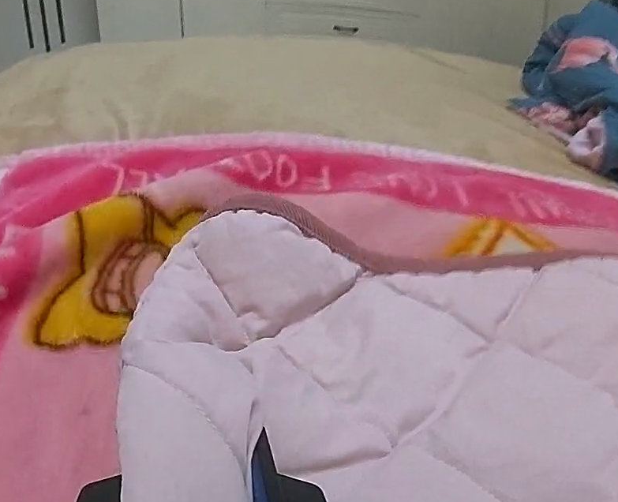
- farther item, the spot at pixel <594, 244> vs the spot at pixel <389, 55>: The spot at pixel <389, 55>
- the spot at pixel <221, 496> vs the spot at pixel <233, 9> nearer: The spot at pixel <221, 496>
- depth offset the spot at pixel <80, 114> relative to the spot at pixel <435, 159>: 112 mm
